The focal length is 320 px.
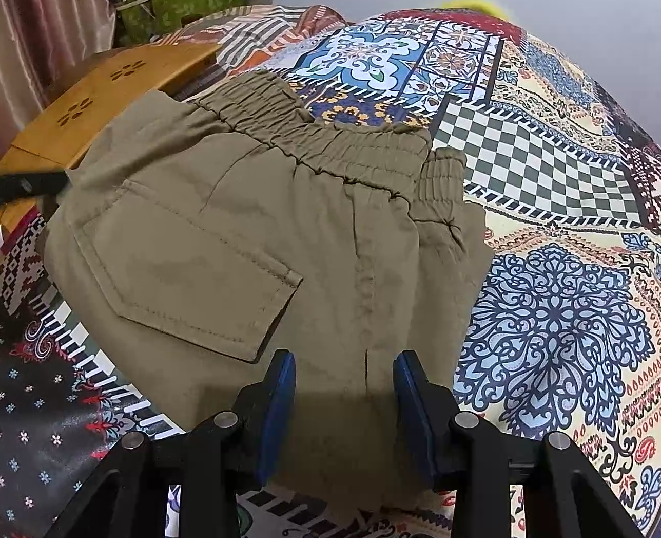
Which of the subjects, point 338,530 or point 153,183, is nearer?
point 338,530

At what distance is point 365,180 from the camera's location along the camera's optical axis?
150 mm

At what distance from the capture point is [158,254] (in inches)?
5.08

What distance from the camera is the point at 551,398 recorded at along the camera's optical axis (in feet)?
0.323

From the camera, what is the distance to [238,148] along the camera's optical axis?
0.524 feet

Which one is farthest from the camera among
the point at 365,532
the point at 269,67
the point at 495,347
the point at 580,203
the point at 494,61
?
the point at 269,67

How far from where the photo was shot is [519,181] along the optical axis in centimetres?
22.9

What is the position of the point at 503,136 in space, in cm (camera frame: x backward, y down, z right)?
(-24.5, -12.5, 15.9)

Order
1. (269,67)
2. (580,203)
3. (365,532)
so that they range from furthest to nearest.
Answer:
(269,67) → (580,203) → (365,532)

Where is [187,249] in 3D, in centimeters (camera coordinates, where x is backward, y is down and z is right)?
(-13.1, -0.9, -6.4)

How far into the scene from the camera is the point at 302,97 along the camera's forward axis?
271mm

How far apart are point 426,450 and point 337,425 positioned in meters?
0.045

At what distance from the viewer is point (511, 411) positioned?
4.06 inches

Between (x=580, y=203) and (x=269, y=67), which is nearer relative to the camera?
(x=580, y=203)

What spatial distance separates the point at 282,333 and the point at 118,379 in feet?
0.318

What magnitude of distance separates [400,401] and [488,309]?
0.083m

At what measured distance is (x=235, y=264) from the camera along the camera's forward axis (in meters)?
0.130

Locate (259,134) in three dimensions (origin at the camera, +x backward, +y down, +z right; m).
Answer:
(-0.168, -0.077, -0.041)

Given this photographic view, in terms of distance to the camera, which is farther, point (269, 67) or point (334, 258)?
point (269, 67)

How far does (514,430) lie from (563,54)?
0.583m

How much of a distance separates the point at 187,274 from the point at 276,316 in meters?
0.044

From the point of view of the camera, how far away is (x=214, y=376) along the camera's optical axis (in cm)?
11.2

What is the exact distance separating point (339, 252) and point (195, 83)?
1.756 feet
